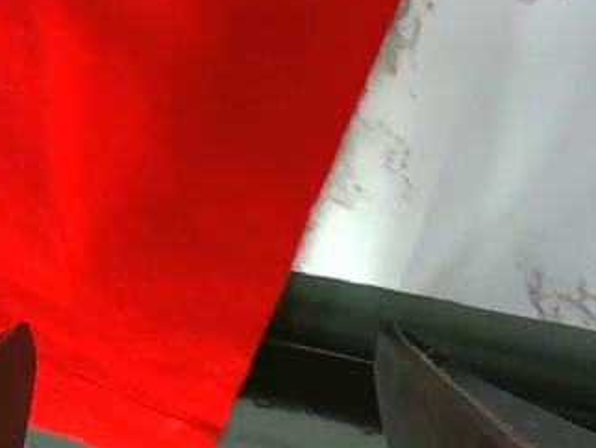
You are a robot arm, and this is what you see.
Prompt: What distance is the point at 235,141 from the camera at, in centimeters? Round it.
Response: The depth is 13 centimetres.

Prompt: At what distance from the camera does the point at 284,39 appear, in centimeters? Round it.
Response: Depth: 11 centimetres.

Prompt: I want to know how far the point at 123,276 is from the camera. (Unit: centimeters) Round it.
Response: It's roughly 15 centimetres from the lens.

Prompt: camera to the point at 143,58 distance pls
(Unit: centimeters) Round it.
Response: The depth is 12 centimetres.

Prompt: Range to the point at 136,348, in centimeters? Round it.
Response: 16 centimetres.

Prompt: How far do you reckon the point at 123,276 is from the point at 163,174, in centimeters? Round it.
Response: Looks like 3 centimetres.

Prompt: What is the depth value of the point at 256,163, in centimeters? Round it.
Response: Roughly 13 centimetres from the viewpoint.

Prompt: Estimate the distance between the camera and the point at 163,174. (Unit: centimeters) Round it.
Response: 13 centimetres from the camera.

